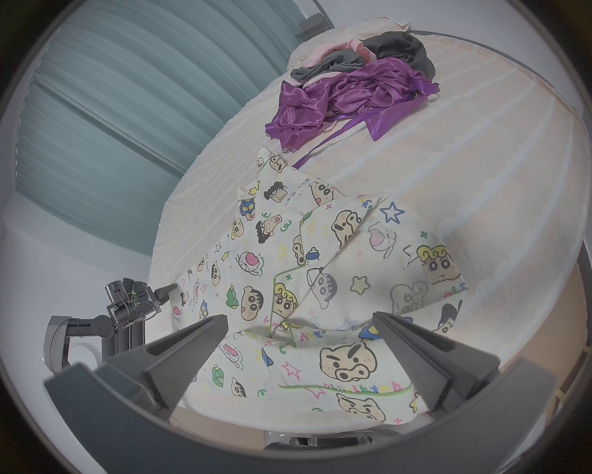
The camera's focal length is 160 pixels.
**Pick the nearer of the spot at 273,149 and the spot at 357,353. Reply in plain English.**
It's the spot at 357,353.

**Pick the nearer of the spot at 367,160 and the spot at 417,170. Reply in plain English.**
It's the spot at 417,170.

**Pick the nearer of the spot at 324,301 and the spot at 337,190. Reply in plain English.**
It's the spot at 324,301.

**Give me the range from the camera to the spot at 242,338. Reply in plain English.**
The depth is 211 mm.

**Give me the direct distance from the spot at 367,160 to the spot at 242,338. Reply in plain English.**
approx 330 mm

